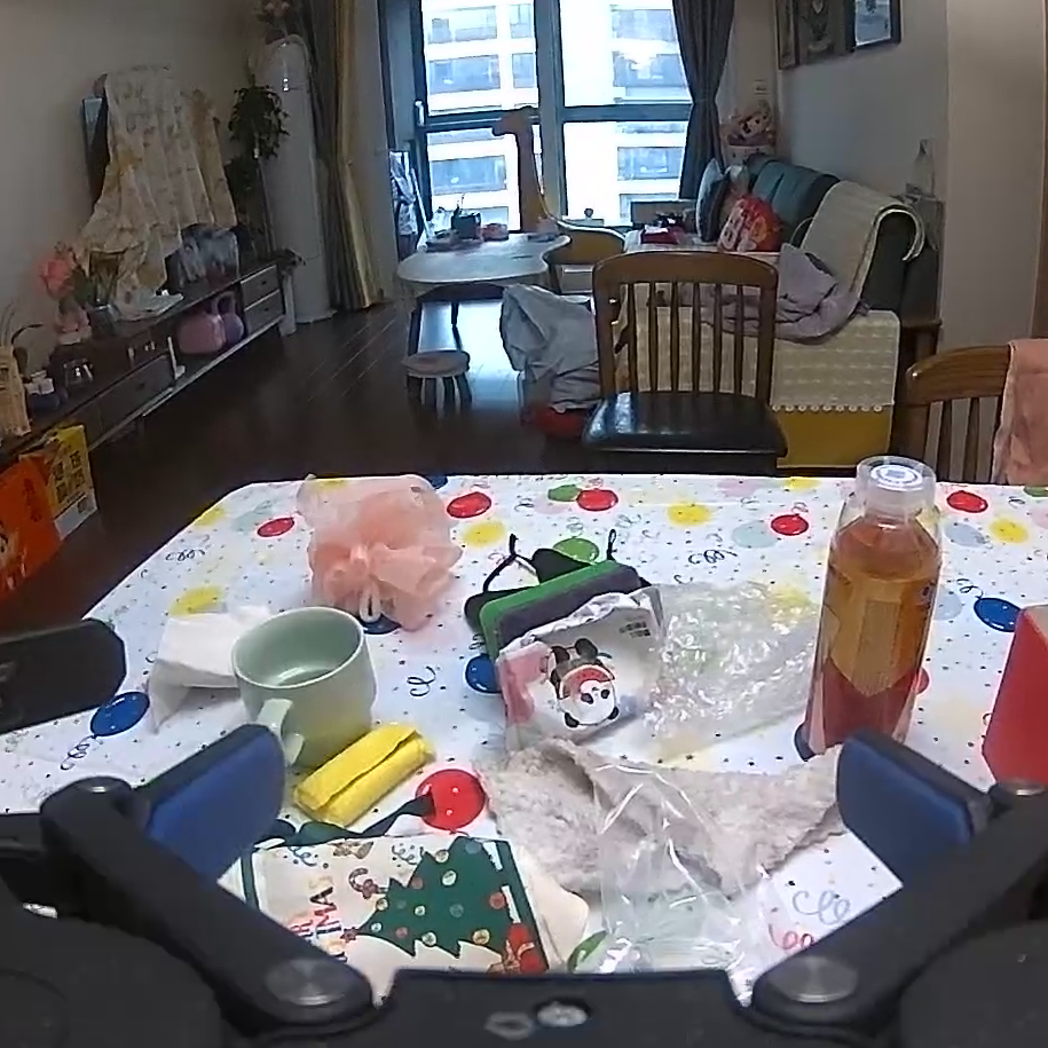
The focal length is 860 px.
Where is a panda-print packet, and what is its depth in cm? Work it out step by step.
Location: (580, 677)
Edge pixels: (573, 613), (594, 736)
Size in the image = sqrt((594 - 573)^2 + (736 - 613)^2) = 125 px
Real size ≈ 8.0 cm
Distance = focal length * real size / size in the image = 860 * 8.0 / 125 = 55.0 cm
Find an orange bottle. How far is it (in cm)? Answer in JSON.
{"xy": [884, 548], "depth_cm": 44.0}
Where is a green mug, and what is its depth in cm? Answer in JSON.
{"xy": [312, 687], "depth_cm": 48.7}
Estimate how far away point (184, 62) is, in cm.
374.4
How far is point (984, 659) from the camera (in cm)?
58.8
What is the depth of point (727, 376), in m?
2.155
